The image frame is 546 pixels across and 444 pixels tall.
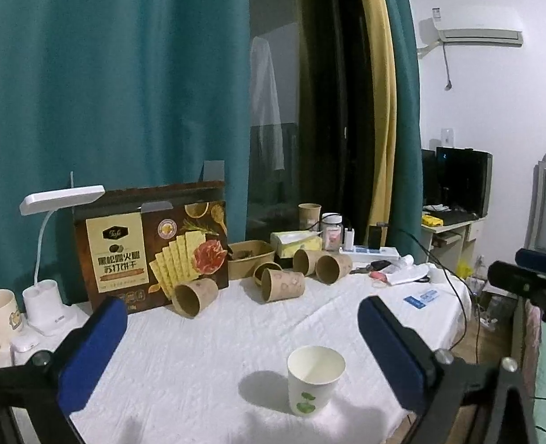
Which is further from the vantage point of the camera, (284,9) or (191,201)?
(284,9)

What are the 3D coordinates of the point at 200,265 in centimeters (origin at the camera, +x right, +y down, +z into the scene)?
(-16.1, 9.8, 59.7)

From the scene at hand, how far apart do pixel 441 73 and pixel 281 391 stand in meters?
2.500

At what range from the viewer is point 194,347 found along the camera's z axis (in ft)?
1.417

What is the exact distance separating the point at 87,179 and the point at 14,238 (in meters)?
0.218

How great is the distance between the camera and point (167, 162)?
0.648 meters

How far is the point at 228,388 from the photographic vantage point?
34.5 centimetres

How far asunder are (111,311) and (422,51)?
8.746ft

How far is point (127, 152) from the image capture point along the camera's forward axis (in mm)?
545

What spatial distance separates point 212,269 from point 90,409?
1.361 ft

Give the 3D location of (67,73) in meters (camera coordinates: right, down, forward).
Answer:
(-0.417, -0.312, 0.388)

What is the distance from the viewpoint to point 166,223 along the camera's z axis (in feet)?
1.722

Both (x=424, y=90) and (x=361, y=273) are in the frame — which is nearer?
(x=361, y=273)

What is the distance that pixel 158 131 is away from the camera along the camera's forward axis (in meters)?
0.606

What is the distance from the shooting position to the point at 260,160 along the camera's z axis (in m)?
1.642

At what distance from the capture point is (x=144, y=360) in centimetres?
37.8

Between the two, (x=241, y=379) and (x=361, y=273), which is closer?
(x=241, y=379)
